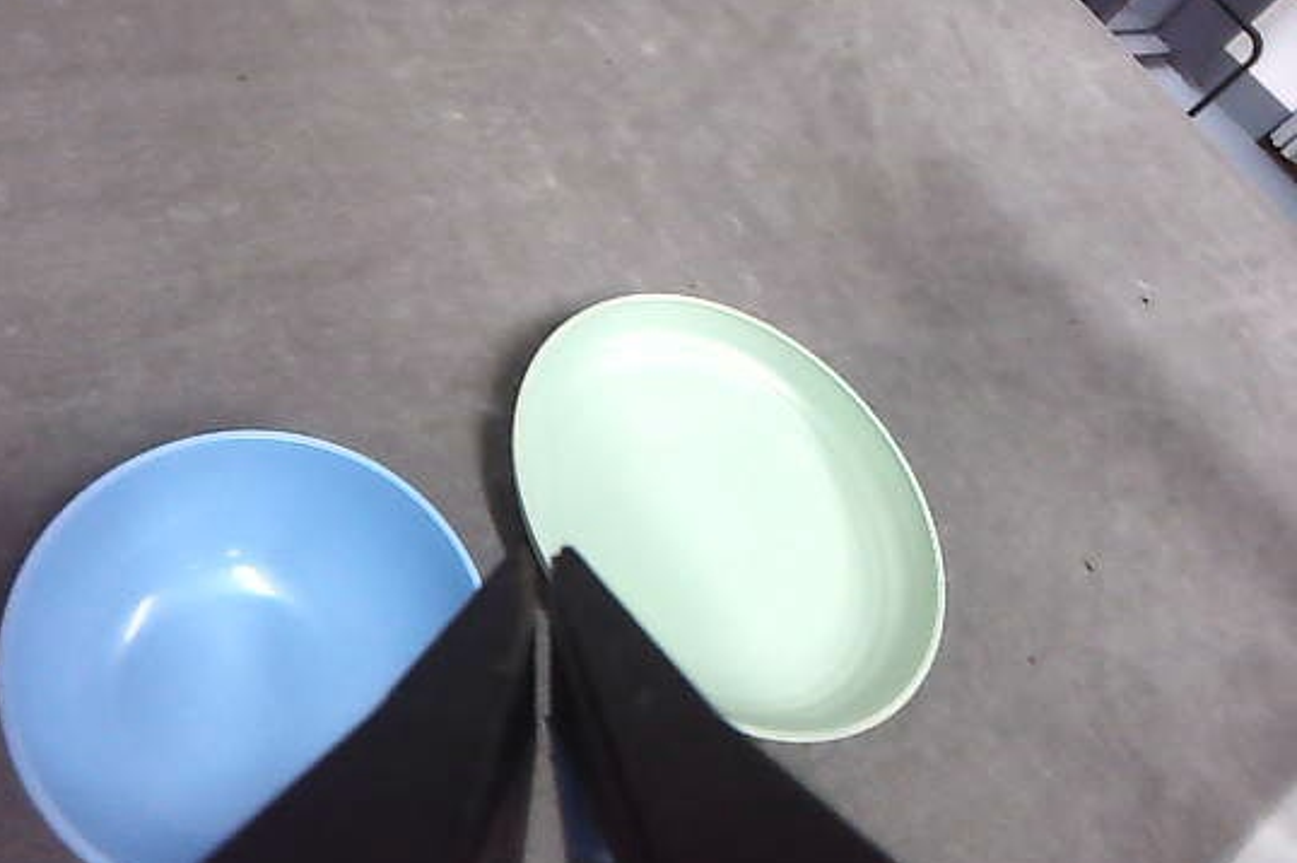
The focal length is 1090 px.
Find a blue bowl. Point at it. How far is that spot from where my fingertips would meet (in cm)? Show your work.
Where the fingertips would meet: pixel (552, 582), depth ≈ 12.3 cm
Blue bowl: pixel (222, 606), depth ≈ 35.4 cm
Forward = object depth - fingertip depth = 35.4 - 12.3 = 23.1 cm
Right of the fingertips ≈ -10.4 cm
Down from the fingertips ≈ 6.3 cm
Total distance = √(forward² + right² + down²) = √(23.1² + (-10.4)² + 6.3²) = 26.1 cm
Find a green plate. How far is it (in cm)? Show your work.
Position in the image: (722, 476)
Opposite edges: (546, 340), (926, 671)
Apparent size = √((926 - 546)² + (671 - 340)²) = 504 px
Actual size ≈ 19.9 cm
Depth = focal length × actual size / apparent size = 1090 × 19.9 / 504 = 43.0 cm
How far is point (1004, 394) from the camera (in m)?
0.607
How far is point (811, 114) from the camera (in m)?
0.703
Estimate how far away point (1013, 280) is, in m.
0.680
